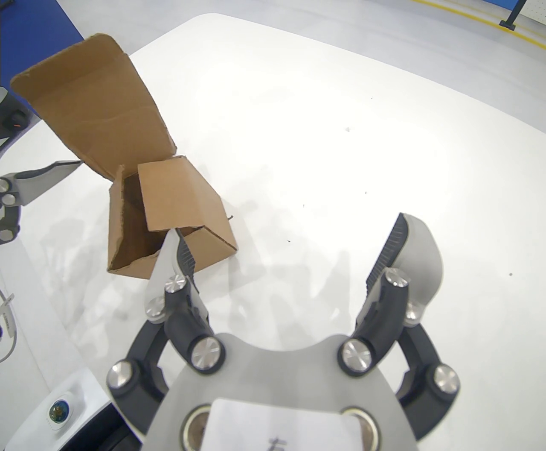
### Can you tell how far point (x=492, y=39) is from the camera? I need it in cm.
The depth is 159.0 cm.

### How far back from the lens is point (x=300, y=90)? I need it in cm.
Somewhere near 34.0 cm.

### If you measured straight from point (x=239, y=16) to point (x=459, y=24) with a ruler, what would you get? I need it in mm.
Estimated: 2099 mm.

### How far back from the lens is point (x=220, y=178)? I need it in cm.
I'd say 27.1 cm.

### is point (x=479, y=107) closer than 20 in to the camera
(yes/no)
Yes.

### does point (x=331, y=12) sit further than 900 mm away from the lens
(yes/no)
Yes.

